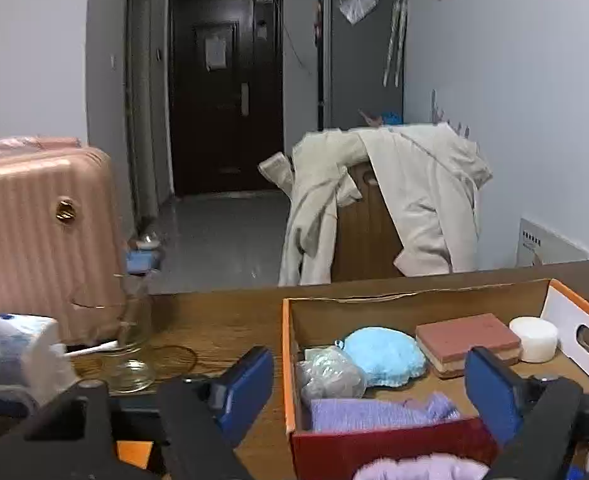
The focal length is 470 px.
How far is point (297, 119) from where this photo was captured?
185.50 inches

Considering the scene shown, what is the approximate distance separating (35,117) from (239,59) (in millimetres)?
2539

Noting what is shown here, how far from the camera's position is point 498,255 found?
1.83 metres

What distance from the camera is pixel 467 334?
481mm

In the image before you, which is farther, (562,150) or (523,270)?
(562,150)

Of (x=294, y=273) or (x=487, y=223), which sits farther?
(x=487, y=223)

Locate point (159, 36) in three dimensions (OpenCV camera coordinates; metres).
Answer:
(-1.384, -1.956, 4.183)

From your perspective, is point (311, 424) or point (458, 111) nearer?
point (311, 424)

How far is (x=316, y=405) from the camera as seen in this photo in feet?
1.28

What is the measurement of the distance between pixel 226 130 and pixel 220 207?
0.85 meters

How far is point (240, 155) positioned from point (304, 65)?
111.9 centimetres

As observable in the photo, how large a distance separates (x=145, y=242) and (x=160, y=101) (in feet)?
6.29

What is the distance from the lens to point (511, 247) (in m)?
1.72

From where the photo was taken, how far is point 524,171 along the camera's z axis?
158.3 centimetres

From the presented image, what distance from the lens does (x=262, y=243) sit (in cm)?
334.7

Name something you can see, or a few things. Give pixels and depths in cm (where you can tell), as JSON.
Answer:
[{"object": "blue fluffy puff", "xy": [385, 355], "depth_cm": 45.8}, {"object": "clear plastic wad", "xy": [331, 374]}, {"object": "lilac fluffy headband", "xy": [419, 471], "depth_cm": 27.4}, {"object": "pink sponge block", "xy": [467, 336]}, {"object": "pink suitcase", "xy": [15, 229], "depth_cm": 47.6}, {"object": "lilac cloth bag", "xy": [378, 413], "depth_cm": 35.8}]

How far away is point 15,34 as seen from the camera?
89.14 inches

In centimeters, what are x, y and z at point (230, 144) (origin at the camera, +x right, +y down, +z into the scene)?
(-67.5, -97.1, 474.4)
